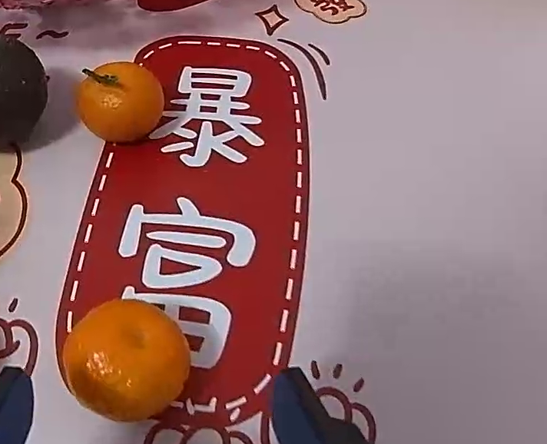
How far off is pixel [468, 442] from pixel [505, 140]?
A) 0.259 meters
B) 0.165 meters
B) 0.165 meters
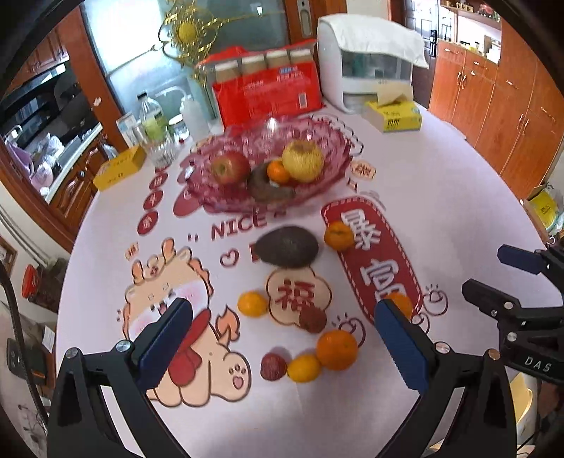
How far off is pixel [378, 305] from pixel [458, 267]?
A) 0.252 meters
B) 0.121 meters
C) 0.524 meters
A) 0.252 meters
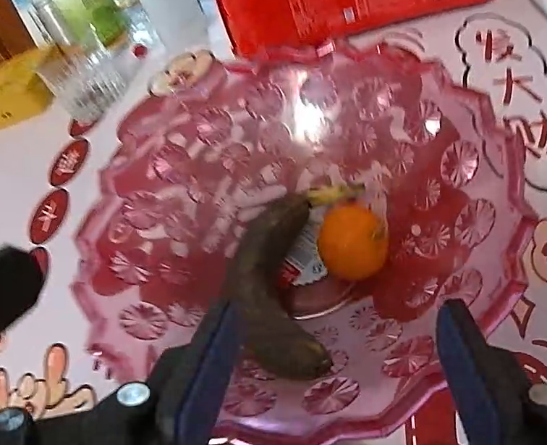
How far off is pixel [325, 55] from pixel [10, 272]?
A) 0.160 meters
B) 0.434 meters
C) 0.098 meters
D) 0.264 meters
D) 0.264 meters
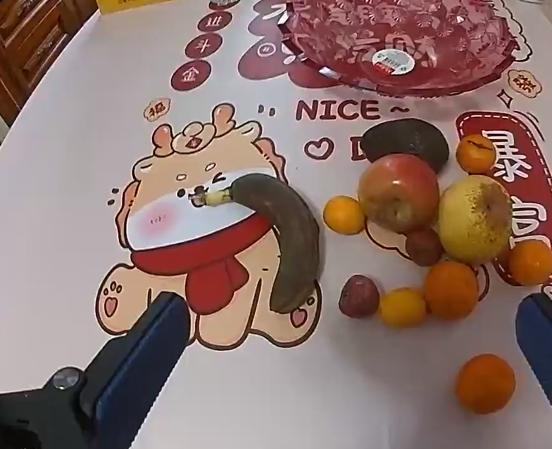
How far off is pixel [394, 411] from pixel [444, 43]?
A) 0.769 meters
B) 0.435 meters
B) 0.435 meters
